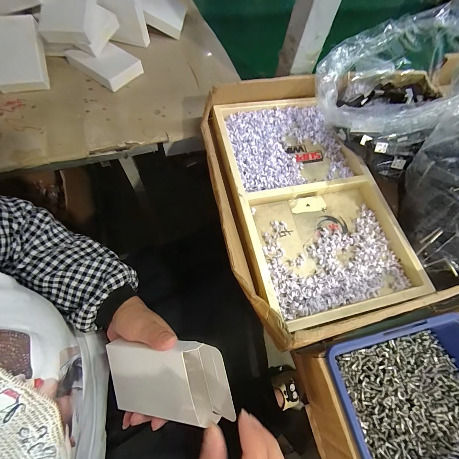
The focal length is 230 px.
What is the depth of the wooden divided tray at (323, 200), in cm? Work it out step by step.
Edge pixels: (288, 98), (354, 315)
True size ≈ 30.7 cm
Size in the image = sqrt((354 - 288)^2 + (315 - 98)^2) = 227 px
Distance from the camera = focal length * true size / size in the image = 230 * 30.7 / 227 = 31.1 cm
